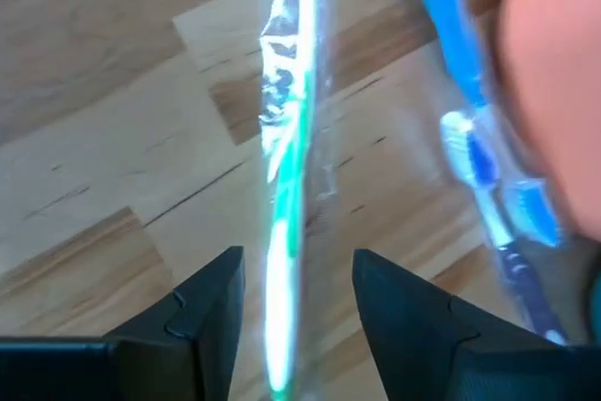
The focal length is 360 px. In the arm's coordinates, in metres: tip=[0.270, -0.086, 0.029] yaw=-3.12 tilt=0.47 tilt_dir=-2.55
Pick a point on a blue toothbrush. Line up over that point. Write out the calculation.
Blue toothbrush: at (482, 162)
Going straight down, the gripper lands at: (271, 252)
Error right in the image: about 0.078 m
Error up in the image: about 0.032 m
Image right, in the arm's axes = (cos(yaw), sin(yaw)) = (cos(-3.12), sin(-3.12)) = (-1.000, -0.022)
Image up, in the arm's axes = (-sin(yaw), cos(yaw)) = (0.022, -1.000)
Move = error right * image right + error up * image up = 0.078 * (-1.000, -0.022) + 0.032 * (0.022, -1.000) = (-0.077, -0.034) m
Target = tip + move = (0.270, -0.086) + (-0.077, -0.034) = (0.193, -0.120) m
Length of the move = sqrt((-0.077)^2 + (-0.034)^2) = 0.084 m
Lined up before the move (within 0.02 m)? 0.084 >= 0.02, so no
